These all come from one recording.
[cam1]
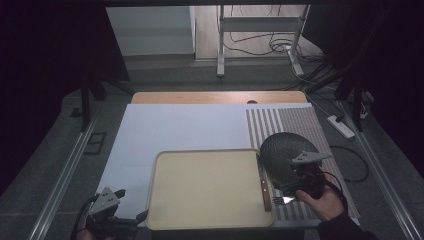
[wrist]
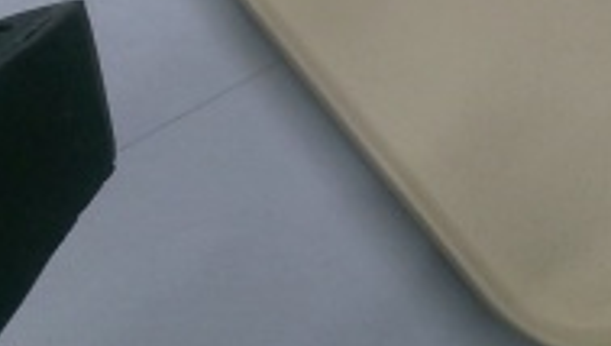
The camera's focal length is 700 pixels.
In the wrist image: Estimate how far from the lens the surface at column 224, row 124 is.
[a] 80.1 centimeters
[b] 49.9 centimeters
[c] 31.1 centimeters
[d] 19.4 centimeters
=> d
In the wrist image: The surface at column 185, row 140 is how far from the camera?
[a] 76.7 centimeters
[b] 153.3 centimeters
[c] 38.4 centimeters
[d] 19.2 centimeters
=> d
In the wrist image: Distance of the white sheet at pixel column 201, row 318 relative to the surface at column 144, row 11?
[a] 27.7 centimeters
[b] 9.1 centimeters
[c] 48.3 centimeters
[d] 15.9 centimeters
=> b
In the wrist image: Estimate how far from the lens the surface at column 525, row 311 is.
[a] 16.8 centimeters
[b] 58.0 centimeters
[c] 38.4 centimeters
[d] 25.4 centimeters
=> a
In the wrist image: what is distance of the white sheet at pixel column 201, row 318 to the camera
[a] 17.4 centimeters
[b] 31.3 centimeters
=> a
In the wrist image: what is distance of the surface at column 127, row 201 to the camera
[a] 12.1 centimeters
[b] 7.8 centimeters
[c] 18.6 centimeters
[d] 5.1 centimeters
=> c
